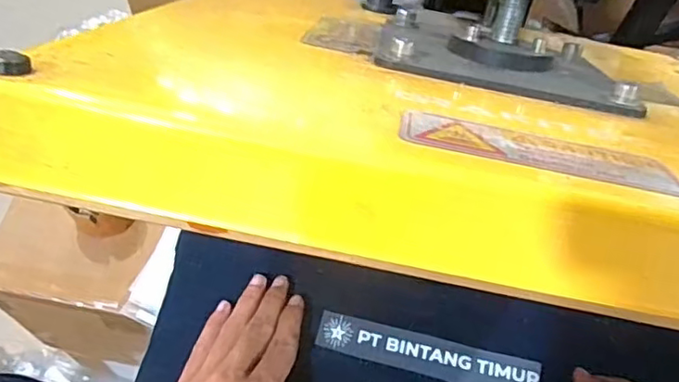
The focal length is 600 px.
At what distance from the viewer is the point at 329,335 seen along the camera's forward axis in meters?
0.432

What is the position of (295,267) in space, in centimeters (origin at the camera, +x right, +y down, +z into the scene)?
(-3.4, 5.8, 45.1)

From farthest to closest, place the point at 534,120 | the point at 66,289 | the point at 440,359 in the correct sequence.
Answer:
the point at 66,289 > the point at 440,359 > the point at 534,120

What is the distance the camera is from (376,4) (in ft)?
1.534

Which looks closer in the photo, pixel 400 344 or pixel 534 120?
pixel 534 120

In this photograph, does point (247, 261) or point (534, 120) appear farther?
point (247, 261)

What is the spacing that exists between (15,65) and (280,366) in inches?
10.20

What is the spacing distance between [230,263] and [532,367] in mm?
234

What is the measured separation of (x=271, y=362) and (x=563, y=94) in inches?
9.50

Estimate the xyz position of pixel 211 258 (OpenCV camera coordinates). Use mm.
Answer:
(-96, 51, 450)

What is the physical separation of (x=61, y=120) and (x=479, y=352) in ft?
1.102

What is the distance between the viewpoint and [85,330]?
2.785ft

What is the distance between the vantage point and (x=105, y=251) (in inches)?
28.10

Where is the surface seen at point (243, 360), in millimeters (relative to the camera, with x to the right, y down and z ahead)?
(-63, 111, 387)

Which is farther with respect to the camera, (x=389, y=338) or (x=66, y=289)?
(x=66, y=289)

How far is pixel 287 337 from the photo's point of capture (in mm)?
410

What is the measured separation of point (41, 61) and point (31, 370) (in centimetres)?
108.4

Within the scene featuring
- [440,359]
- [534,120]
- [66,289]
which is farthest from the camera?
[66,289]

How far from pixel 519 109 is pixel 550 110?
20 mm

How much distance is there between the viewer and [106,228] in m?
0.716

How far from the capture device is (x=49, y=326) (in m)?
0.820

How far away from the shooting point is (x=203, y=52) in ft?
0.871

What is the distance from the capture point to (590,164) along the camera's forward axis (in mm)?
208
